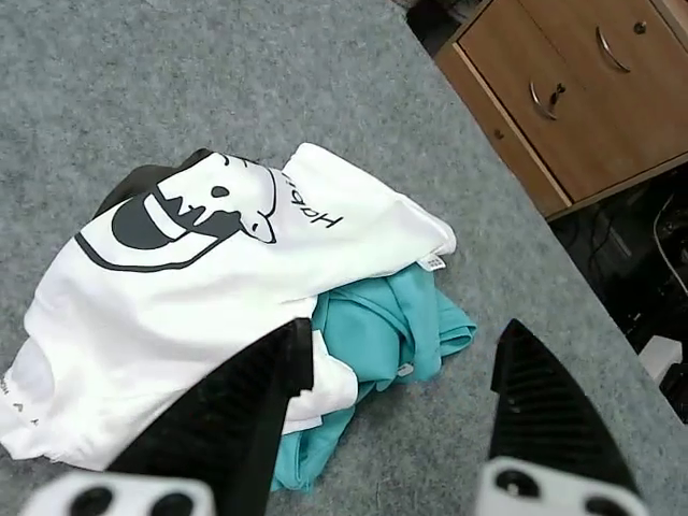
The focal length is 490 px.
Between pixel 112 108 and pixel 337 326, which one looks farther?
pixel 112 108

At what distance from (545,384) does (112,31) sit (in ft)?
1.366

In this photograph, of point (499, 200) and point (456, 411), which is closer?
point (456, 411)

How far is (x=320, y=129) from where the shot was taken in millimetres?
423

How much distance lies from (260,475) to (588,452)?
0.194ft

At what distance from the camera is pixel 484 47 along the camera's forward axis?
1.085 m

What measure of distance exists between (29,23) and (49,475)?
0.328m

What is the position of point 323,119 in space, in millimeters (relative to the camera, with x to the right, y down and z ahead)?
(-6, -116, 426)

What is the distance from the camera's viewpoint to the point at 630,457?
0.416m

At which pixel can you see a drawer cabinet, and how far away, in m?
(579, 98), 0.992 m

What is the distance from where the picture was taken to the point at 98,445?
0.794 feet

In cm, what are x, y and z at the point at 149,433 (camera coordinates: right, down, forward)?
(-3.2, 3.2, 8.8)

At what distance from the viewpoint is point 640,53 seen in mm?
863

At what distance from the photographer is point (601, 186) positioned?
1.076 m

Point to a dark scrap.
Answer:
(128, 187)

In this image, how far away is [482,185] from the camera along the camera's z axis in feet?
1.485

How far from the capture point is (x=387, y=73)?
45.9 cm

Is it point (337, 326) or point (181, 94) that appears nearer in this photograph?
point (337, 326)

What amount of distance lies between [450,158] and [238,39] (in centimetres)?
21.7
